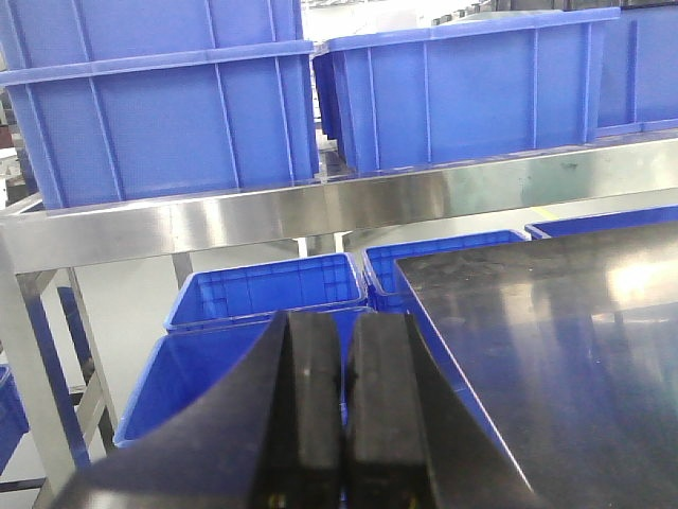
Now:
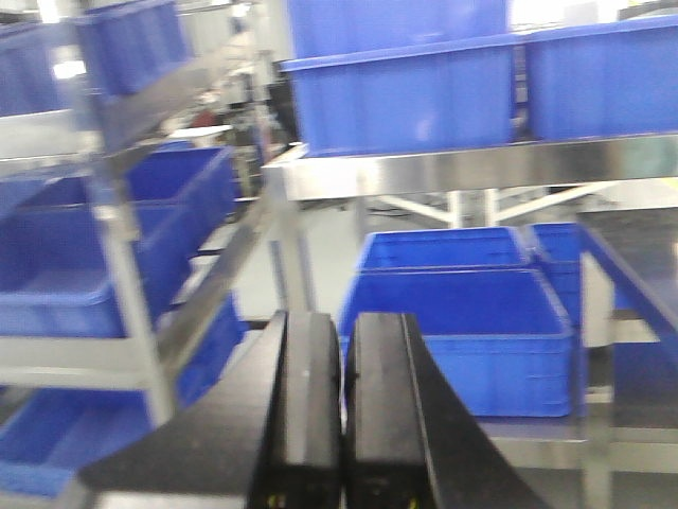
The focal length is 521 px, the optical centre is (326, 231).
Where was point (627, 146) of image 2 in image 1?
[449, 178]
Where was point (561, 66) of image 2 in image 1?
[368, 81]
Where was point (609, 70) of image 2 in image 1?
[423, 86]
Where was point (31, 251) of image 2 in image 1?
out of view
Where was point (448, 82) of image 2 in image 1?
[230, 101]
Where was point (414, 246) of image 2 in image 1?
[245, 284]
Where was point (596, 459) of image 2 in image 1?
out of view
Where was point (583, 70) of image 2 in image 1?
[393, 86]
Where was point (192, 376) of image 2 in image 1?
out of view
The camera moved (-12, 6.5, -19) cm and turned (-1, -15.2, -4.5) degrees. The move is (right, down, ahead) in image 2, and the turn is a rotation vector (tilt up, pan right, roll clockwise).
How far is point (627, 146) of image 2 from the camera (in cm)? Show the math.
Same point in image 1: (449, 178)
Lens distortion: small
Without the rotation = (449, 178) rotated by (1, 15.2, 4.5) degrees = (614, 179)
Shift in y = 179 - 146 = 33 px
Pixels from centre = 179 - 231 = -52 px
Depth = (focal length * move down - pixels from centre * move ahead) / shift = (521 * 6.5 - (-52) * (-19)) / 33 = (3386.5 - 988) / 33 = 2398.5 / 33 = 72.7 cm
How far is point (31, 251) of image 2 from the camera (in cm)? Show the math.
Same point in image 1: out of view, so can't triangulate
Depth ≈ 132.6 cm
